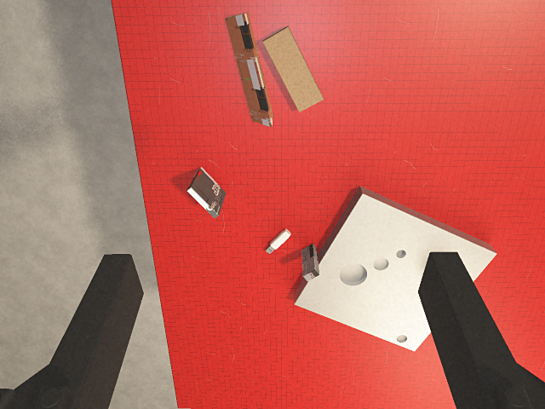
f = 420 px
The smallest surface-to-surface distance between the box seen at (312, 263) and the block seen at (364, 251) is 0.6 cm.
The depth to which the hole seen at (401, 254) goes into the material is 0.8 cm.
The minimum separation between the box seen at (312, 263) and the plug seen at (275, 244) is 3.0 cm.
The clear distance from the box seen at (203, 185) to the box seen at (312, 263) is 13.6 cm.
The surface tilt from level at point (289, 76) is 0 degrees.
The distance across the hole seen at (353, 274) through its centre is 3.8 cm.
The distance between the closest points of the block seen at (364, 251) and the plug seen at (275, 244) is 5.1 cm.
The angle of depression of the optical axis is 63 degrees.
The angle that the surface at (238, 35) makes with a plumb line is 29 degrees.
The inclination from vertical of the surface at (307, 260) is 0 degrees.
